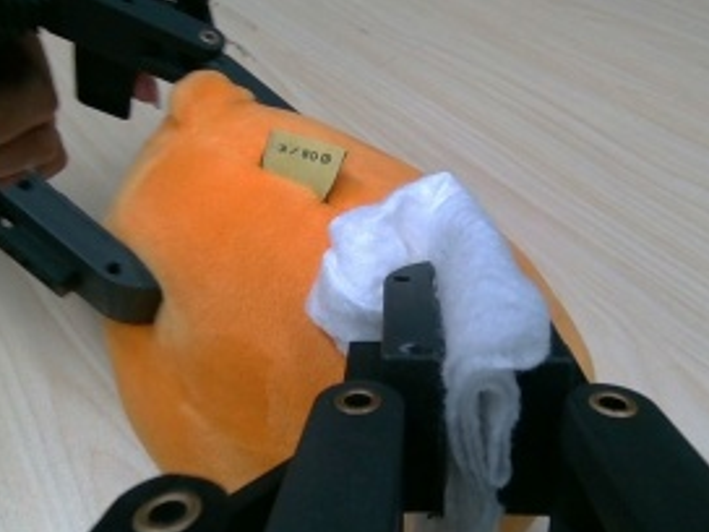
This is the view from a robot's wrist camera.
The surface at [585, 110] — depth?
337 millimeters
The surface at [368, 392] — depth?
71 millimeters
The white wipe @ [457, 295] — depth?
87 millimeters
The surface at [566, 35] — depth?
398 millimeters
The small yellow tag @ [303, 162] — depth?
130 millimeters
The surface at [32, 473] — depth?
206 millimeters
